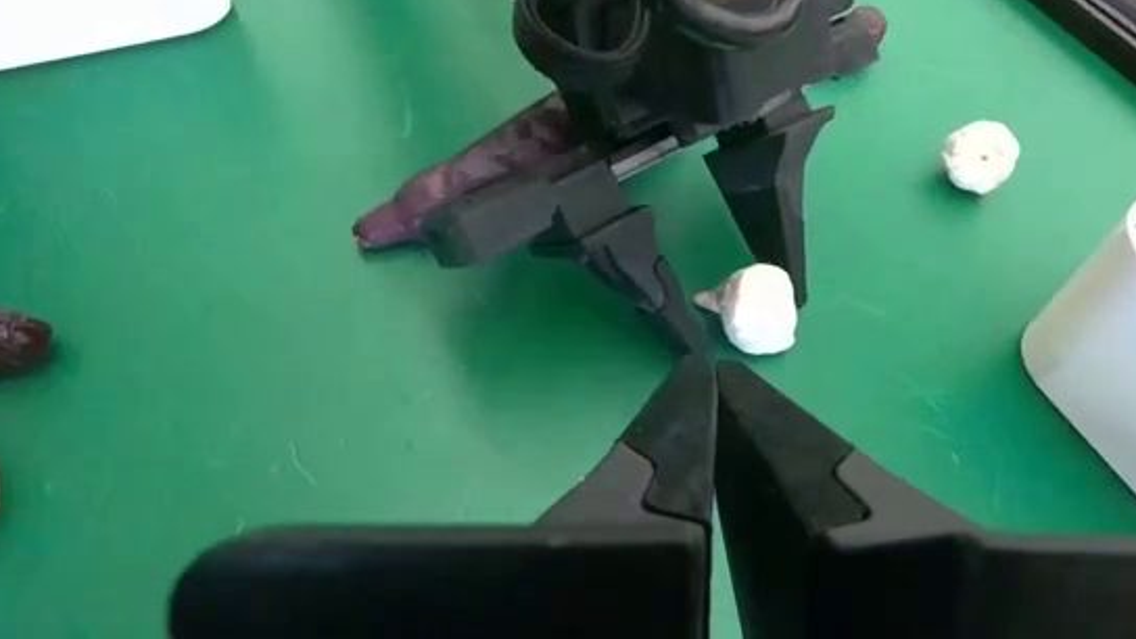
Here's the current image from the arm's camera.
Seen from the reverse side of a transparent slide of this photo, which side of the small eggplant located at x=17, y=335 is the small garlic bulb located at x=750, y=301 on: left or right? left
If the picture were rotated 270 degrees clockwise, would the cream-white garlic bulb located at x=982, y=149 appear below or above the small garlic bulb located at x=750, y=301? above
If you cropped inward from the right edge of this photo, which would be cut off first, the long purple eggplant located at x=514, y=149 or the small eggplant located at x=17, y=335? the long purple eggplant
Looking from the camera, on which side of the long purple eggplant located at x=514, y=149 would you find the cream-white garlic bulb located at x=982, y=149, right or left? right
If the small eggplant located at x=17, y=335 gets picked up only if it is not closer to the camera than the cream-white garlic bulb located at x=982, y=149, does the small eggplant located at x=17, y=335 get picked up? no
